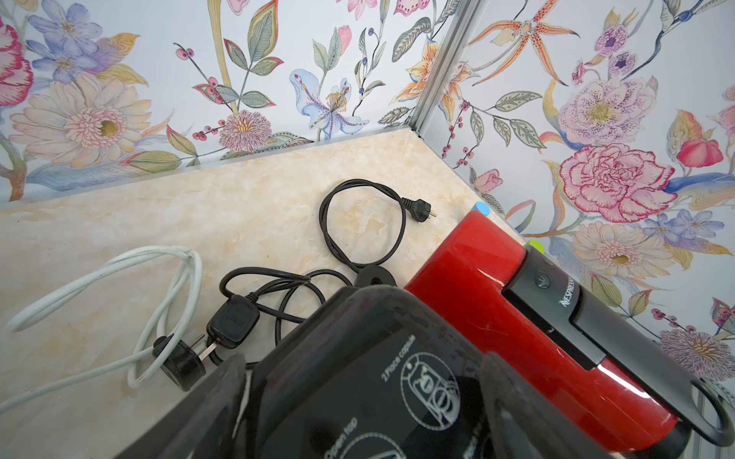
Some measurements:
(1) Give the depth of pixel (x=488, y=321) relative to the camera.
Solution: 0.203 m from the camera.
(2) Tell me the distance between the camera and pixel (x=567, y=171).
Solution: Pixel (x=567, y=171) sits about 0.514 m away.
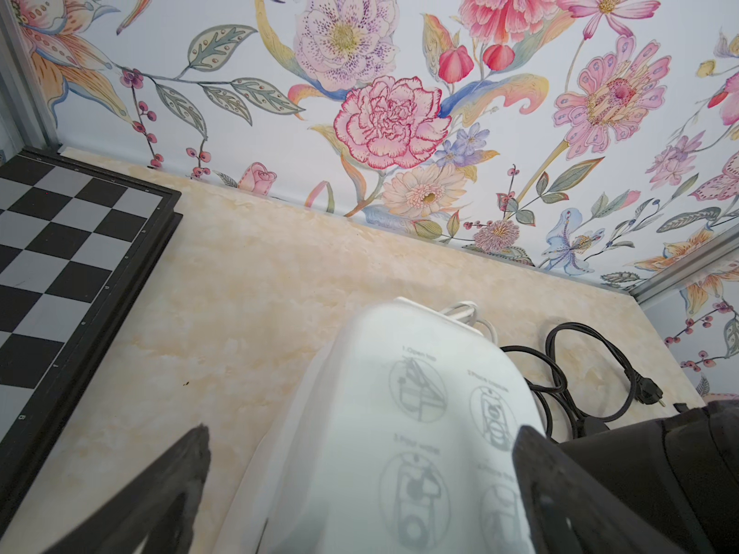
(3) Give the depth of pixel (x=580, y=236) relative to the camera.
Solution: 0.632 m from the camera.
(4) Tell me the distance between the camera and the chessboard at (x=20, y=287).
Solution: The chessboard at (x=20, y=287) sits about 0.252 m away.
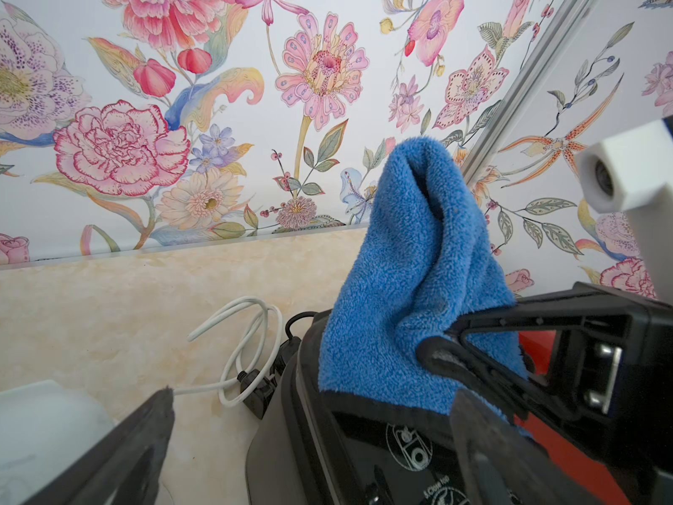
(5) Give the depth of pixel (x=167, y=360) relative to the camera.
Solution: 0.344 m from the camera.
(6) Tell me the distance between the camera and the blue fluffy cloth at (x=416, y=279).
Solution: The blue fluffy cloth at (x=416, y=279) sits about 0.138 m away.
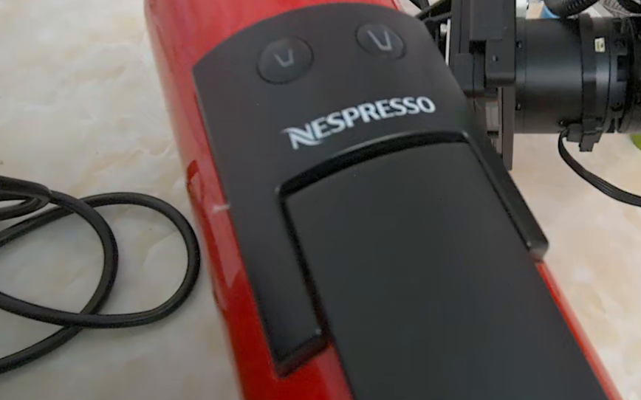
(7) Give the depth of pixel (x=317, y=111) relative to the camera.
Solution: 0.111 m from the camera.
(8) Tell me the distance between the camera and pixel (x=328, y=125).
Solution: Pixel (x=328, y=125) sits about 0.108 m away.
